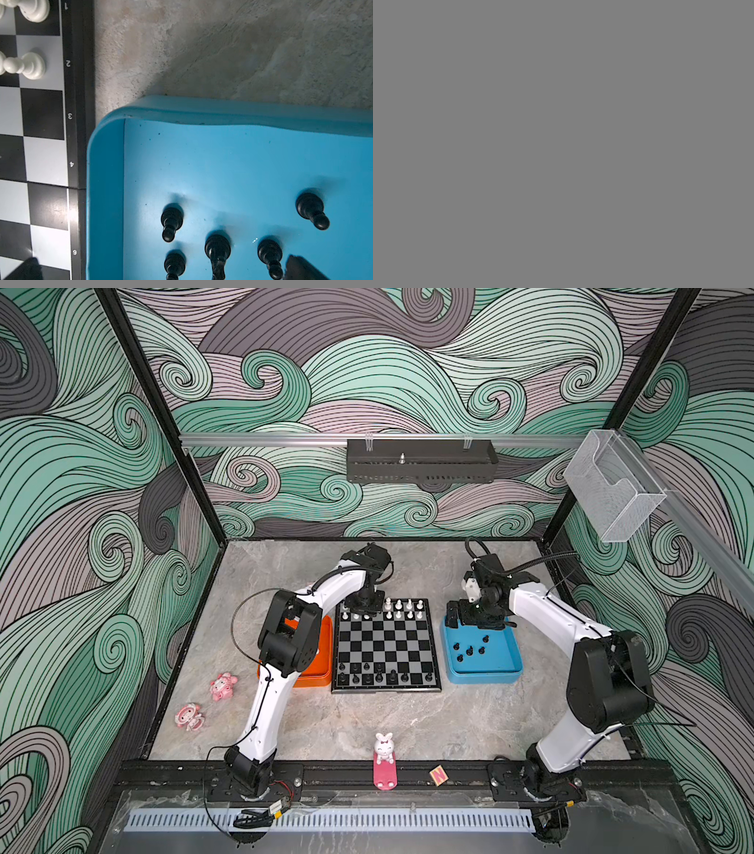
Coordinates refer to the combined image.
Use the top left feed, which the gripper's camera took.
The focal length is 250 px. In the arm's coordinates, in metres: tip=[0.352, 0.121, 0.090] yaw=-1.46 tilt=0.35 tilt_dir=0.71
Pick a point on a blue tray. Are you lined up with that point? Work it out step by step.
Blue tray: pixel (102, 180)
Spot straight below the gripper: (182, 185)
Gap right in the picture ≈ -0.039 m
Gap up in the picture ≈ 0.016 m
Picture right, in the arm's axes = (cos(yaw), sin(yaw)) = (cos(-1.46), sin(-1.46)) = (0.111, -0.994)
Picture up, in the arm's axes = (-sin(yaw), cos(yaw)) = (0.994, 0.111)
Move = gap right × picture right + gap up × picture up = -0.039 × (0.111, -0.994) + 0.016 × (0.994, 0.111) = (0.012, 0.041) m
Goal = tip + move = (0.352, 0.121) + (0.012, 0.041) = (0.364, 0.162) m
Distance to move = √(0.012² + 0.041²) = 0.043 m
Lined up (within 0.02 m)? 0.043 ≥ 0.02, so no
